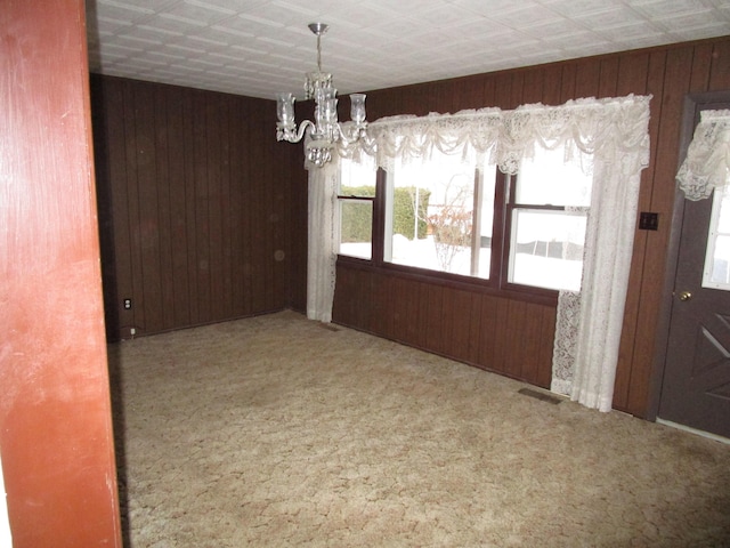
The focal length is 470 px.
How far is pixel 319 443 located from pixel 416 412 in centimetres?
79

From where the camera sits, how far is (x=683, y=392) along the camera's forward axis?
3.21m

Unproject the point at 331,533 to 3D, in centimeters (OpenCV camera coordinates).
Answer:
(-15, 119, 215)

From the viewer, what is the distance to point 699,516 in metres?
2.31

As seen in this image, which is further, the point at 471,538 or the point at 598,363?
the point at 598,363

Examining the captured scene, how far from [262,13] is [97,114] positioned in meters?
2.52

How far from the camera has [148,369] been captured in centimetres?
405

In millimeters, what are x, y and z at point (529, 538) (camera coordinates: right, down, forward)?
(750, 1202, 2141)

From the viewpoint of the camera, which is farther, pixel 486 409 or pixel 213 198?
pixel 213 198

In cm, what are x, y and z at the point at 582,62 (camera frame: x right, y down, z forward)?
(157, -153, 339)

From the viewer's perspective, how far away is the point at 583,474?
2.65m

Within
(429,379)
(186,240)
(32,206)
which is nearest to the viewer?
(32,206)

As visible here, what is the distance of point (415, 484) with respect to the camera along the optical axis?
2.53 m

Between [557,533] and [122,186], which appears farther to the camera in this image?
[122,186]

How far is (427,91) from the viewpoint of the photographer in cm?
438

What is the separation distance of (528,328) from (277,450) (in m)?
2.25

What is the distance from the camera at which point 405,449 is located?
2889 mm

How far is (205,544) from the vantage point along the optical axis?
207cm

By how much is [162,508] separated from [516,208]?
3241 millimetres

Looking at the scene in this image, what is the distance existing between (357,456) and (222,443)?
2.75 ft

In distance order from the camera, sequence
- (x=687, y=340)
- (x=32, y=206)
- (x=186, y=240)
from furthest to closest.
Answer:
(x=186, y=240) → (x=687, y=340) → (x=32, y=206)

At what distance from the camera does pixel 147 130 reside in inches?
185

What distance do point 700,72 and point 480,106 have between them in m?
1.56
